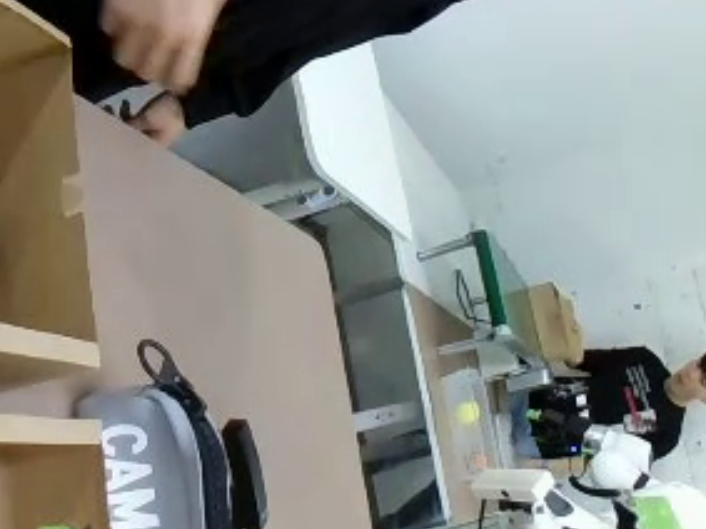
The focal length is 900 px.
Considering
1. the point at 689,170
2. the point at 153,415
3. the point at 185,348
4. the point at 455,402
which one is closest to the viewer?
the point at 153,415

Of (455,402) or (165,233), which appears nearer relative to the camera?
(165,233)

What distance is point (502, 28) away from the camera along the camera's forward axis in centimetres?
284.4

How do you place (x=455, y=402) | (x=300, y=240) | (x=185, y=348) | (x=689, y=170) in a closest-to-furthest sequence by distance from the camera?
1. (x=185, y=348)
2. (x=300, y=240)
3. (x=455, y=402)
4. (x=689, y=170)

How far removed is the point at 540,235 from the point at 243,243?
8.619ft

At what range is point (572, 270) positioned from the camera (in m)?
3.454

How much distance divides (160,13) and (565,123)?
2975mm

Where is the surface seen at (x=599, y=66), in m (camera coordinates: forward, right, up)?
(3.066, 0.872, 0.701)

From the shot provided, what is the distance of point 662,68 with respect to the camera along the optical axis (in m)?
3.109

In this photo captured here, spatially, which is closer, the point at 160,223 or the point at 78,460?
the point at 78,460

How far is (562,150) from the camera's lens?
11.730ft

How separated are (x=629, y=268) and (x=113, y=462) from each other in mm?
3017

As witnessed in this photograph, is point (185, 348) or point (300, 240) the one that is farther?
point (300, 240)

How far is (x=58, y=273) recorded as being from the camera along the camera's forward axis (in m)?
0.582

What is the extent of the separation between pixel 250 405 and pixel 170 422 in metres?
0.306

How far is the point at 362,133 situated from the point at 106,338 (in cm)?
111.4

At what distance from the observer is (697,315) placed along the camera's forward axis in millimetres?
3272

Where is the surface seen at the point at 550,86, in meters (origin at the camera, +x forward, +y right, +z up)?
(3.165, 0.709, 0.642)

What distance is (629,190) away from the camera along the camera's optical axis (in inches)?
136.16

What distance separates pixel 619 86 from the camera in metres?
3.193

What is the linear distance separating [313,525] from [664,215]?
107.70 inches

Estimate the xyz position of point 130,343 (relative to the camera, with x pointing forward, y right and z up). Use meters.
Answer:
(0.763, -0.191, -0.067)

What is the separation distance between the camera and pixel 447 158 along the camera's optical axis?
3.553m
